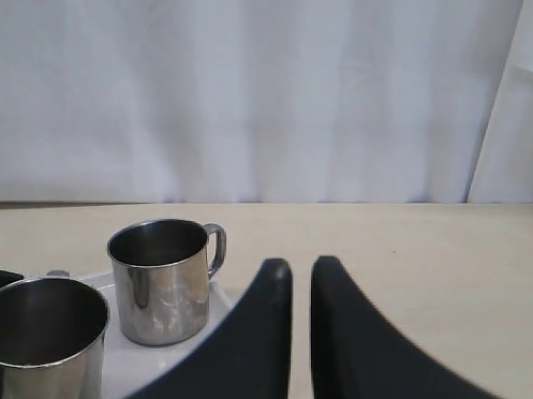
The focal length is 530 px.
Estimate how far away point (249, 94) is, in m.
0.669
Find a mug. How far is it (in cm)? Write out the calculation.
Position in the image: (162, 282)
Edges: (167, 219), (167, 344)
Apparent size = 344 - 219 = 125 px
Actual size: about 10.8 cm
Distance = focal length * actual size / apparent size = 530 * 10.8 / 125 = 45.8 cm
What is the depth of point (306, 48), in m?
0.649
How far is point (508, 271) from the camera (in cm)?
58.3
